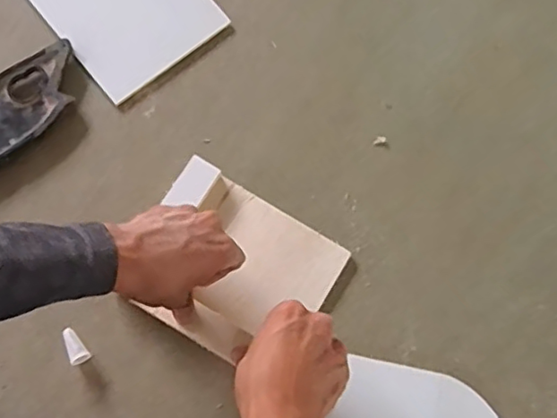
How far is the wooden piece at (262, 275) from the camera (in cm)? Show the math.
Edge pixels: (162, 199), (325, 302)
Actual span ~ 18.0 cm
Apparent span = sqrt((325 - 162)**2 + (302 - 199)**2) = 193 px
Focal length ~ 600 px
Depth = focal length * actual span / apparent span = 600 * 18.0 / 193 = 56.0 cm
